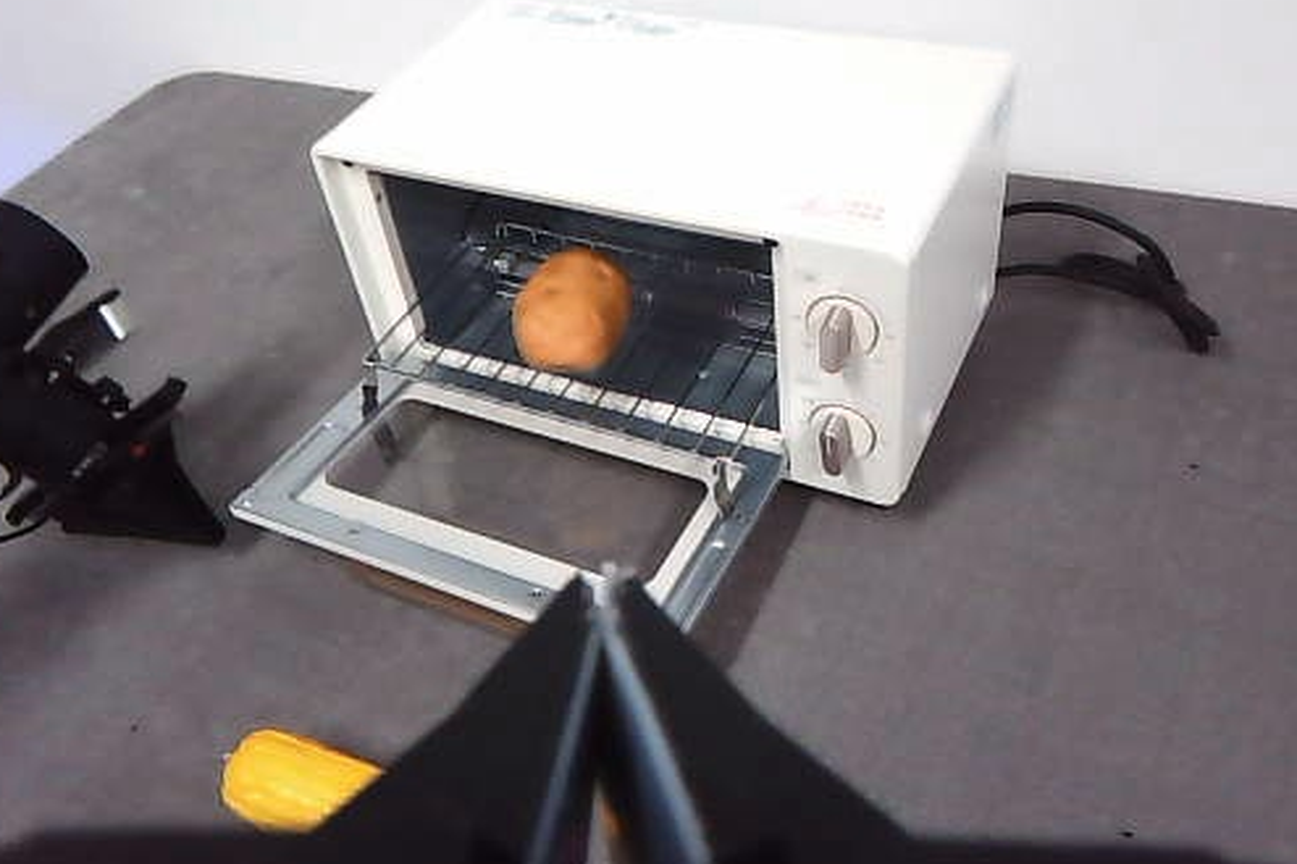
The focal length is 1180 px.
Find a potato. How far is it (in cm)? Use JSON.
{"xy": [571, 305], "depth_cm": 68.2}
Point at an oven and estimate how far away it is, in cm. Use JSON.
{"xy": [749, 116], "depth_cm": 65.9}
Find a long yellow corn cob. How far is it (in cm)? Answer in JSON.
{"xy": [290, 781], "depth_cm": 56.5}
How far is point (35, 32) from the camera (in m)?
1.301
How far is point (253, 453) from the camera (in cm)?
79.7
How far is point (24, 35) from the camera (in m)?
1.310
